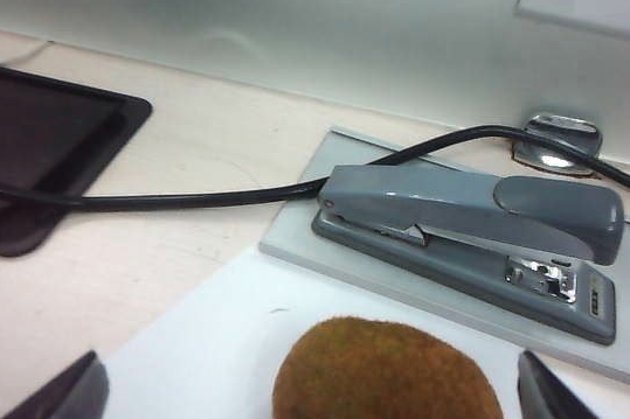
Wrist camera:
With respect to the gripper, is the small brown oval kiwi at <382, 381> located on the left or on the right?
right

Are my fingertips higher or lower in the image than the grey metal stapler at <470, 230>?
Lower.

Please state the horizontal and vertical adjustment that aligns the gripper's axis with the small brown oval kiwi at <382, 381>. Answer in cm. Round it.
1 right and 5 down

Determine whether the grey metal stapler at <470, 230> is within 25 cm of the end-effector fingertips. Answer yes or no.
Yes.

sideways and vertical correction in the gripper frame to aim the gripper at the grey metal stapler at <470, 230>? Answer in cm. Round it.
5 right and 6 down

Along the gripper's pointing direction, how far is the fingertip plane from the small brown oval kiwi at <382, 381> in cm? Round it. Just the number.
3

